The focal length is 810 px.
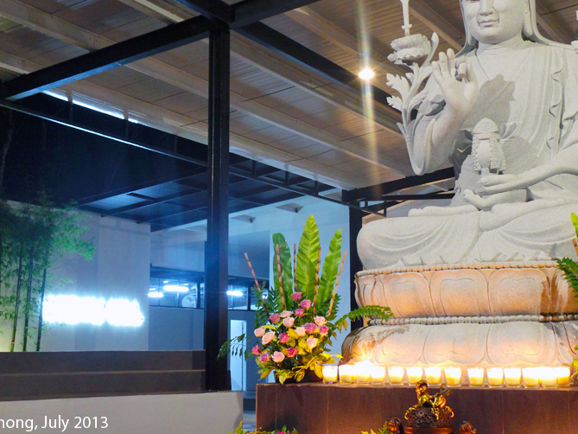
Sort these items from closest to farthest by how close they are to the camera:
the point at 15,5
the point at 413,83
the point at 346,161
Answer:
1. the point at 413,83
2. the point at 15,5
3. the point at 346,161

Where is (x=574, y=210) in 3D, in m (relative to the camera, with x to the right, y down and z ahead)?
(1.33, -0.03, 3.69)

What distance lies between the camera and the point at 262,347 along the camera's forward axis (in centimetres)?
392

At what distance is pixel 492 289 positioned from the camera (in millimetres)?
3610

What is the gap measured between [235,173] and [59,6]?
12.8 feet

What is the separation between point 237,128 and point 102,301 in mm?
2482

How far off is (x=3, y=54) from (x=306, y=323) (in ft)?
12.7

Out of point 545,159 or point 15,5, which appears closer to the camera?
point 545,159

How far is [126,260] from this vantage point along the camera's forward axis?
7455 millimetres

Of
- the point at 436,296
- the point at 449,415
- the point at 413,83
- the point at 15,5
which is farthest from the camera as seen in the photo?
the point at 15,5

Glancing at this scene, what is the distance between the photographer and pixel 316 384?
3.67 metres

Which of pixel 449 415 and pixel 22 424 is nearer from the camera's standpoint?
pixel 449 415

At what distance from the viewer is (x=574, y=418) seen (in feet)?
9.70

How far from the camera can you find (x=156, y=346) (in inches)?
302

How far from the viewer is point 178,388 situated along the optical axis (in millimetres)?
5730

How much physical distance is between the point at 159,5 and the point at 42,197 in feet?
6.28

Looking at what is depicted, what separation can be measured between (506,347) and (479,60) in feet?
5.82

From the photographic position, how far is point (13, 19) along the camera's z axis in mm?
5732

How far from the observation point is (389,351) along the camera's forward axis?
3.79 metres

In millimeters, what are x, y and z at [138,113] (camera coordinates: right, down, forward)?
(-1420, -978, 7656)

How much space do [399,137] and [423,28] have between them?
2616 millimetres

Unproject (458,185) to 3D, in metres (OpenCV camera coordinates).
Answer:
(0.94, -0.17, 4.44)

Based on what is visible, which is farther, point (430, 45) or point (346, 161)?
point (346, 161)
